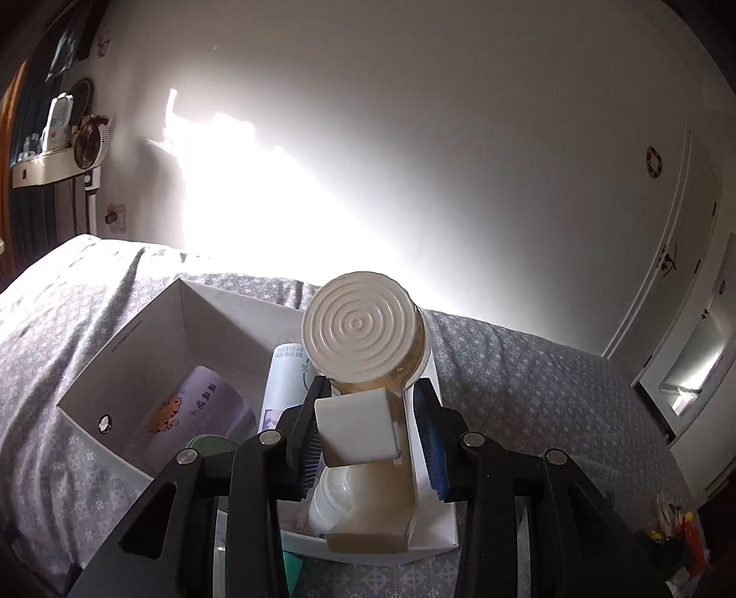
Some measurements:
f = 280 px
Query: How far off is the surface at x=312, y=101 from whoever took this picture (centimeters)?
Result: 80.1 cm
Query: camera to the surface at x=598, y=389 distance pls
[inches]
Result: 19.0 in
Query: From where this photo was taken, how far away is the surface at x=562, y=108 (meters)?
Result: 0.709 m
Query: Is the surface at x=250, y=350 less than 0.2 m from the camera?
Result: Nope
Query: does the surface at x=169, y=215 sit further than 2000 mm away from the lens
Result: Nope
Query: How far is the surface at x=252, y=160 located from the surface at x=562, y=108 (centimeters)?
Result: 126.6 cm
